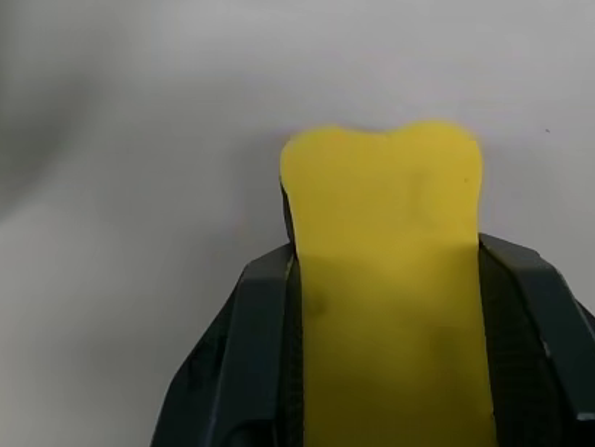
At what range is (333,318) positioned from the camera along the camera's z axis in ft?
0.29

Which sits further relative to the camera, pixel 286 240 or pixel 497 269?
pixel 286 240

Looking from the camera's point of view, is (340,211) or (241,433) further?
(340,211)

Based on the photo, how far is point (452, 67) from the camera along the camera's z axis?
4.85 inches

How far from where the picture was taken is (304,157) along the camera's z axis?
9.6cm

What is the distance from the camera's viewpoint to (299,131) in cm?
11.8

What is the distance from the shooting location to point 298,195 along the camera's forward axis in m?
0.09

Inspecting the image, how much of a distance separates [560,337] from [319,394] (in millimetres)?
36

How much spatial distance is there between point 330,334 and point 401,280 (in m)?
0.01

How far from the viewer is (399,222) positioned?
0.303ft

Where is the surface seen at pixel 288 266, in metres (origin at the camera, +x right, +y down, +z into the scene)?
(-0.001, 0.006, 0.085)

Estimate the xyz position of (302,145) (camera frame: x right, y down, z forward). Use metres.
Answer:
(0.001, -0.013, 0.097)

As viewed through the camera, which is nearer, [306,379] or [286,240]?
[306,379]

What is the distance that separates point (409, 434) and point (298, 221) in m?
0.04

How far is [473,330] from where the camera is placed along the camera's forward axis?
0.284ft

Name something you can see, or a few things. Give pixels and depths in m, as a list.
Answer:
- yellow eraser (383, 285): 0.089 m

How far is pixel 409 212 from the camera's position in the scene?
0.304ft
